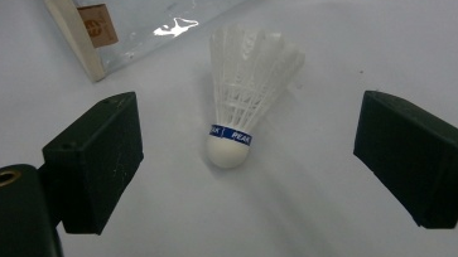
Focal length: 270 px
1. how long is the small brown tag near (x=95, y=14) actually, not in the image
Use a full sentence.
The longest side of the small brown tag near (x=95, y=14) is approximately 1.1 inches.
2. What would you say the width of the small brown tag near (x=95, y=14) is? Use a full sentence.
The physical width of the small brown tag near (x=95, y=14) comes out to 0.7 inches.
